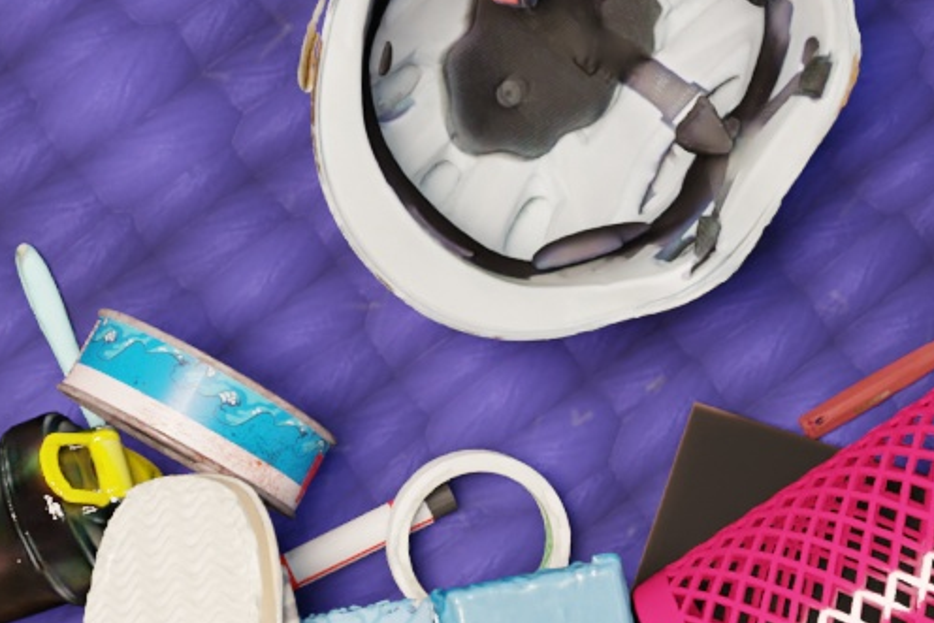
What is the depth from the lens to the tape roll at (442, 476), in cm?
88.4
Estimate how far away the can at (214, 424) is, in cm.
83.8
